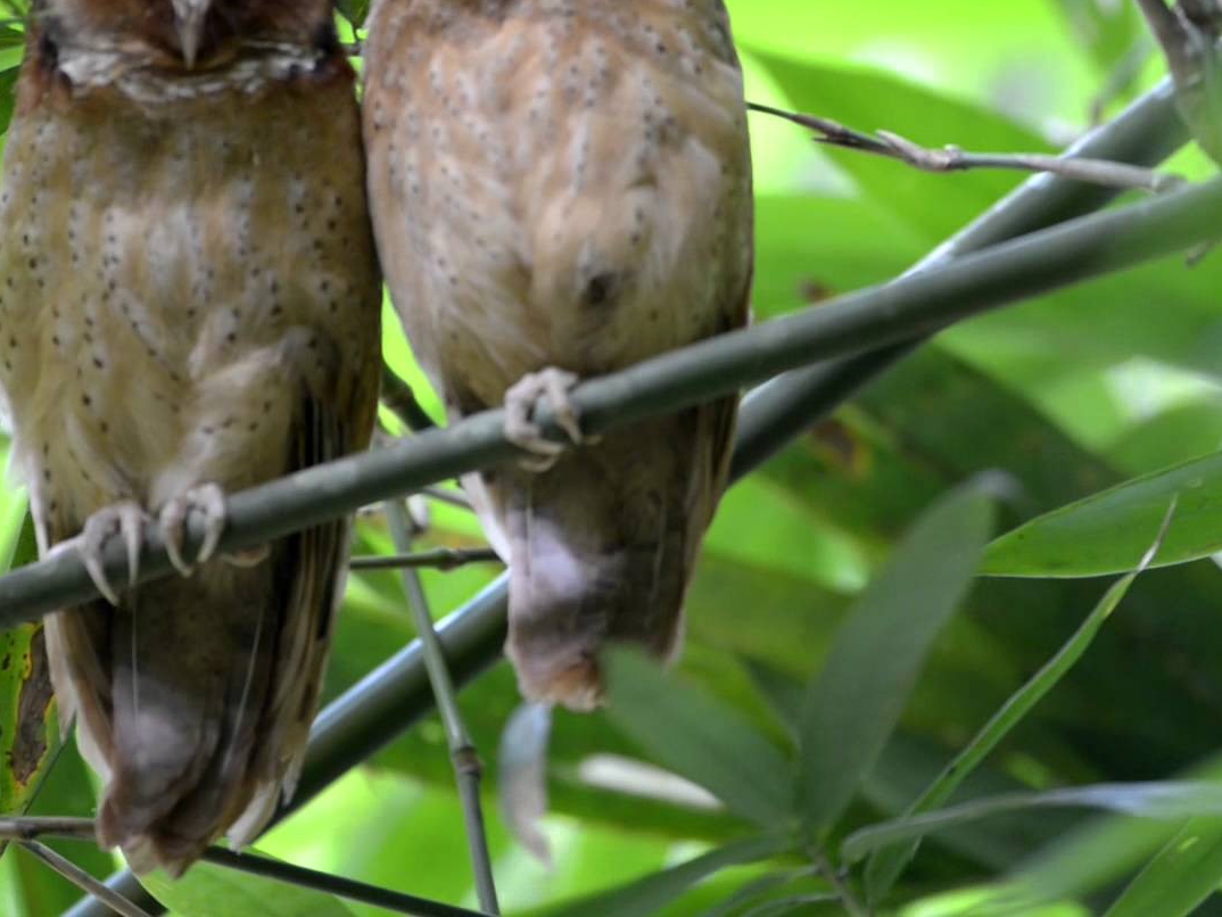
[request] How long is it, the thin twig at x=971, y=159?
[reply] 81mm
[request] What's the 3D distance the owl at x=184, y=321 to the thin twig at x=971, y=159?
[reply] 186mm
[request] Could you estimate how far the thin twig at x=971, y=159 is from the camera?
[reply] 555mm
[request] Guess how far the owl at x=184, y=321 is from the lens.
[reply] 655mm
